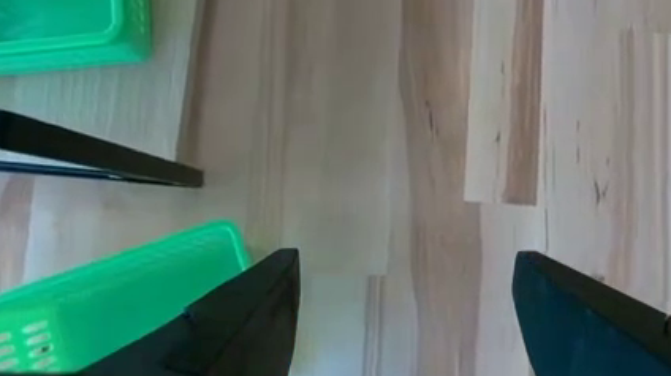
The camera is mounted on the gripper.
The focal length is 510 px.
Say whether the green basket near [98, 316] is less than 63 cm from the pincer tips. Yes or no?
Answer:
Yes
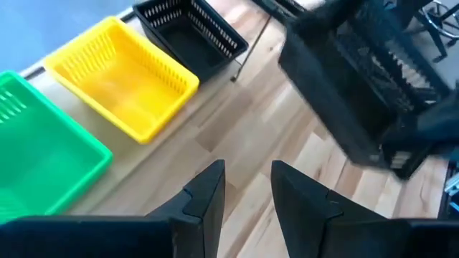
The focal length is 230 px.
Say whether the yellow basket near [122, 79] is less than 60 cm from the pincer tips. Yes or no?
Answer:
Yes
